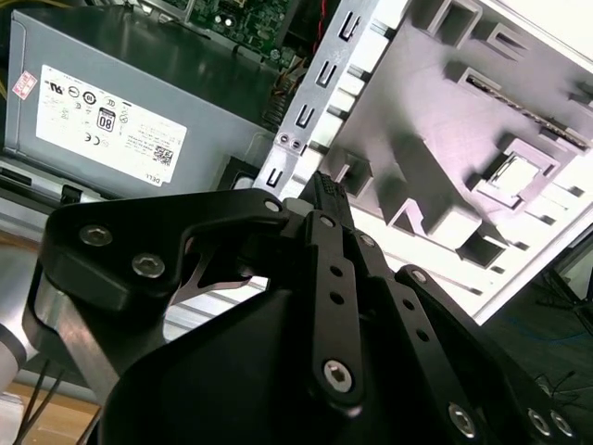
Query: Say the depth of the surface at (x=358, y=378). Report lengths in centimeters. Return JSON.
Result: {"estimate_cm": 6.6}
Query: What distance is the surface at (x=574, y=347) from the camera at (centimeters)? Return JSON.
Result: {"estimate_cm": 172.2}
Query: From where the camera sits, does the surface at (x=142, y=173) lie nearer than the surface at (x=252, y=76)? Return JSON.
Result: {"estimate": true}
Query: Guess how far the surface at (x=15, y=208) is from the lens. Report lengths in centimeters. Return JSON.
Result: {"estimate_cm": 42.0}
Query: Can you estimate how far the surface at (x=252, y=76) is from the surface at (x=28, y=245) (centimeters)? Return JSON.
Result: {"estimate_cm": 36.8}
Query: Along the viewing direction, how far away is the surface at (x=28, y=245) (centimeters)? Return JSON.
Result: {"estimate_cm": 44.5}
